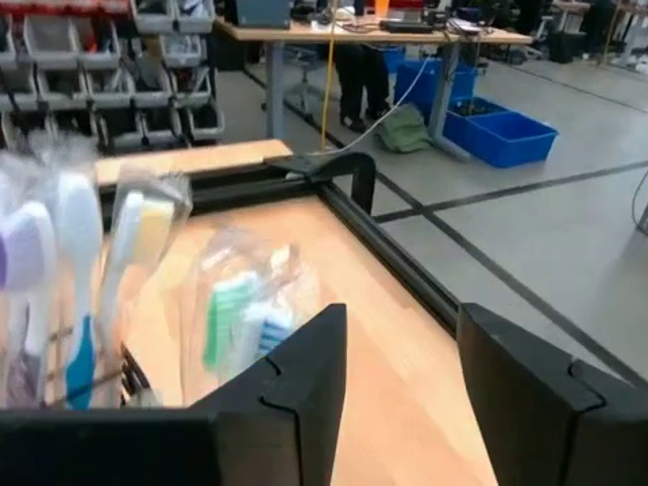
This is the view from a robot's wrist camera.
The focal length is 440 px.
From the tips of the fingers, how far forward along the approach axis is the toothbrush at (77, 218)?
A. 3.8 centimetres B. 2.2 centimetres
A. 3.8 centimetres
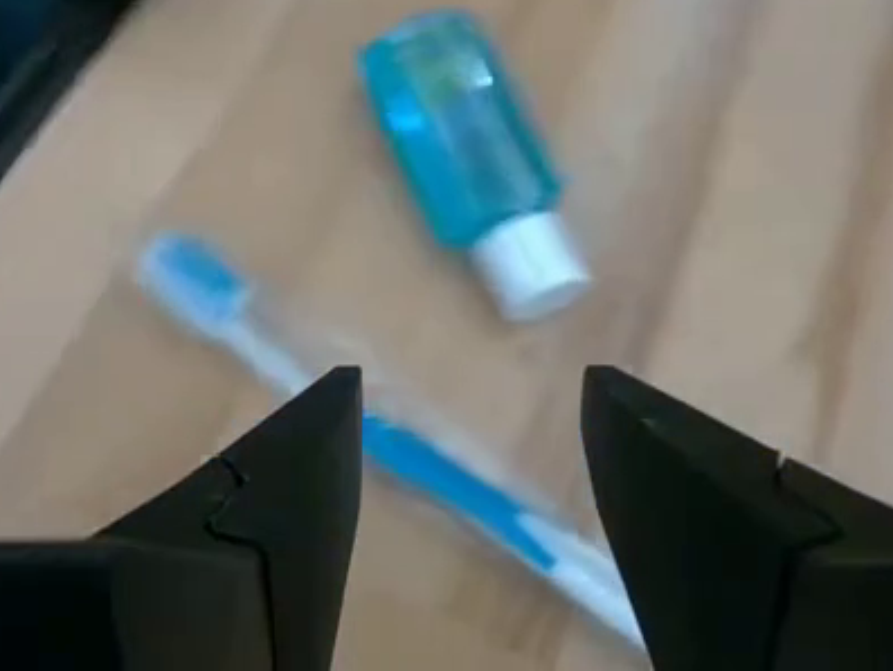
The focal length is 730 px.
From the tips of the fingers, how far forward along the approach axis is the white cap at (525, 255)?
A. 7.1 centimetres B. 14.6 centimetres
A. 7.1 centimetres
